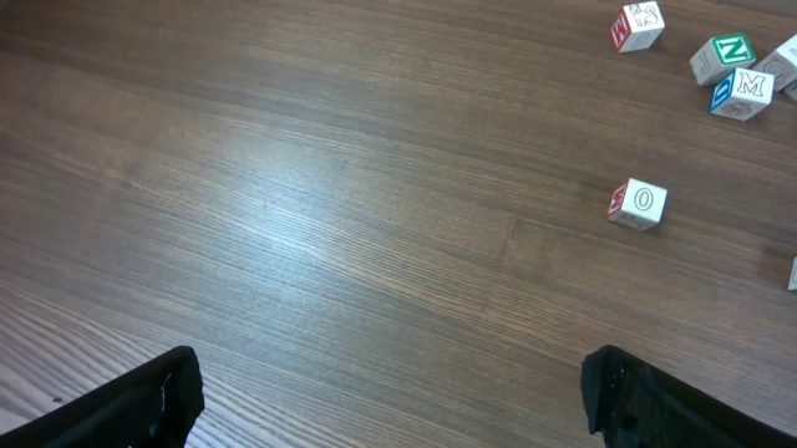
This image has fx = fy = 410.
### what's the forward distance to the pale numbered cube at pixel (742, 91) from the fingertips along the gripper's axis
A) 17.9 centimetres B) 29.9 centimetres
B) 29.9 centimetres

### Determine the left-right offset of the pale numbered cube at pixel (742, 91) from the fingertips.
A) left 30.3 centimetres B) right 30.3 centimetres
B) right 30.3 centimetres

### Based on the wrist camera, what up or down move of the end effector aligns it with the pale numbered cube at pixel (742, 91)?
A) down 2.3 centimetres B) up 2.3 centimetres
B) up 2.3 centimetres

